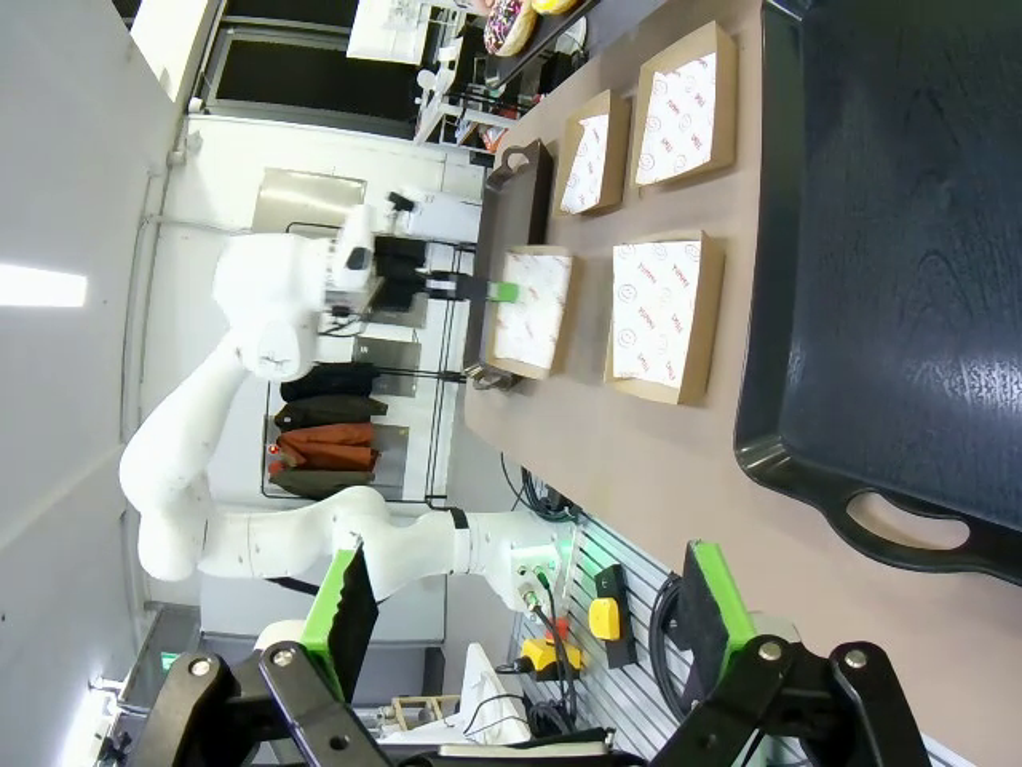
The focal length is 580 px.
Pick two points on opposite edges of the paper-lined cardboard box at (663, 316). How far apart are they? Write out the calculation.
Physical size ≈ 15.1 cm
Edges: (652, 399), (675, 233)
Size in the image = sqrt((675 - 652)^2 + (399 - 233)^2) = 168 px
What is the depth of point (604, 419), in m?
0.628
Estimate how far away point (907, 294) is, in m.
0.279
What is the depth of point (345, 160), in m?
4.008
